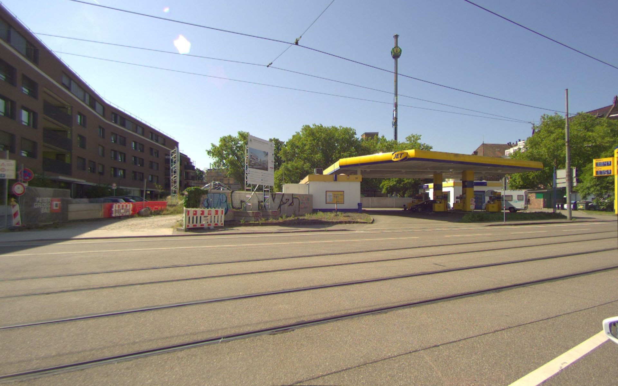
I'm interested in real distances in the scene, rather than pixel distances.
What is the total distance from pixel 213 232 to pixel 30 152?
30.0 metres

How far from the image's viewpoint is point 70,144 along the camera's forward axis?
40517 millimetres

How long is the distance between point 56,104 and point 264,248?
45.7m

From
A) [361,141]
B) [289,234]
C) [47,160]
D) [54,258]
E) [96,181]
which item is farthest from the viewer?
[361,141]

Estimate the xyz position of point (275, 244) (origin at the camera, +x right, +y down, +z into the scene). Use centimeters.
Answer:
(-117, 153, 1029)

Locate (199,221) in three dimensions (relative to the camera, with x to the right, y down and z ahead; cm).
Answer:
(-581, 129, 1642)

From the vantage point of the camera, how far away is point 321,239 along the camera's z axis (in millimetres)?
11519

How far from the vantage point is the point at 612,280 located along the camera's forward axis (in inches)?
226

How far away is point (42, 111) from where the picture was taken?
3365cm

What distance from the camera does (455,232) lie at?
1441cm

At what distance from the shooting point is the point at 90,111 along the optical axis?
47382mm

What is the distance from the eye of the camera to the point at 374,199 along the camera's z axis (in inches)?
2502

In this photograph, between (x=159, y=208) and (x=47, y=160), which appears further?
(x=47, y=160)

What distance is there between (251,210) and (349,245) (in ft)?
36.3

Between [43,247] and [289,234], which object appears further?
[289,234]

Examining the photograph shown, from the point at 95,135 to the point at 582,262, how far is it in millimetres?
58883

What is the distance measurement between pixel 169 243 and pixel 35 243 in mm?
4881

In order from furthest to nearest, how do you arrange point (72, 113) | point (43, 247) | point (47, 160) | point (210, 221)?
point (72, 113) > point (47, 160) > point (210, 221) > point (43, 247)

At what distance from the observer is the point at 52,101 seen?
131ft

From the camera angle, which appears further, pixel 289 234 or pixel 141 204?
pixel 141 204

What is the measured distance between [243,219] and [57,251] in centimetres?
1094

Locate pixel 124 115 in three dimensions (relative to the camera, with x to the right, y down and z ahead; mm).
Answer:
(-35261, -14510, 59750)

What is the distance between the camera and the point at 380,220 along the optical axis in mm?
22323
